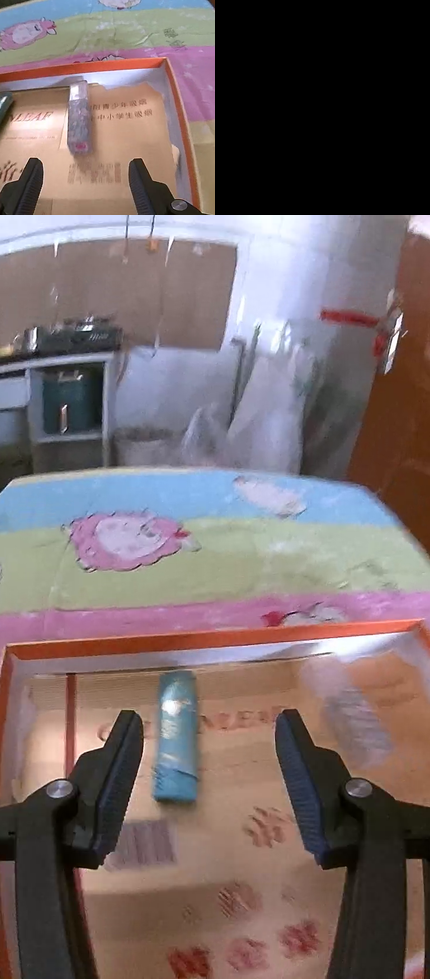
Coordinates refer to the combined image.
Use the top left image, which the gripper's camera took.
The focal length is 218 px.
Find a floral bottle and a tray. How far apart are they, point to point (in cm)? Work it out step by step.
Floral bottle: at (79, 121), depth ≈ 19.3 cm
Tray: at (178, 109), depth ≈ 18.2 cm
Gap in the image plane ≈ 8.9 cm
Depth gap = 19.3 − 18.2 = 1.1 cm
Distance = √(gap in the image plane² + depth gap²) = √(8.9² + 1.1²) = 9.0 cm
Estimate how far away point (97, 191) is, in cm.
16.8
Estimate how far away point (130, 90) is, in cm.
23.1
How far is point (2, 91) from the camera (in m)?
0.267
